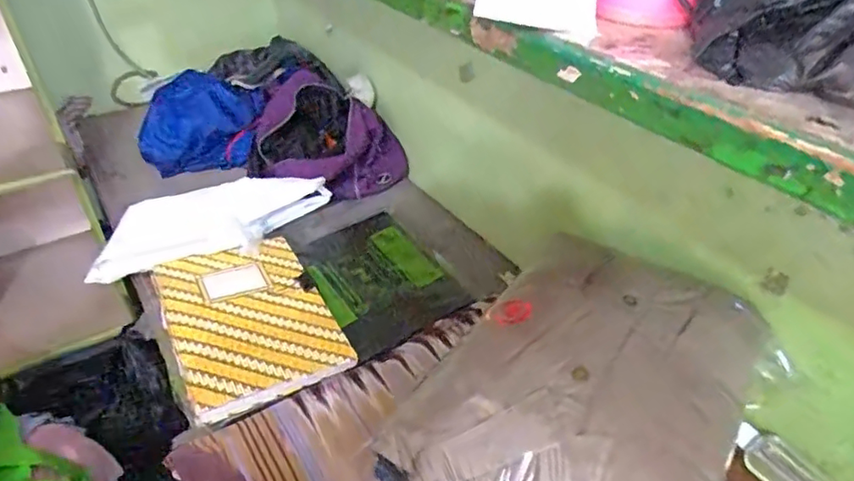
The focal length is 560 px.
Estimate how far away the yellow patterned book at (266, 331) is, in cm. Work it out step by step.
Opposite edges: (181, 397), (345, 336)
Actual size: about 24.7 cm
Size in pixels = sqrt((345 - 181)^2 + (397 - 336)^2) = 175 px
Depth = focal length * actual size / size in pixels = 560 * 24.7 / 175 = 79.0 cm
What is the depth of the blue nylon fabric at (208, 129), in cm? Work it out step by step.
Opposite edges: (137, 135), (253, 135)
Actual size: about 26.0 cm
Size in pixels = 253 - 137 = 116 px
Depth = focal length * actual size / size in pixels = 560 * 26.0 / 116 = 125.5 cm
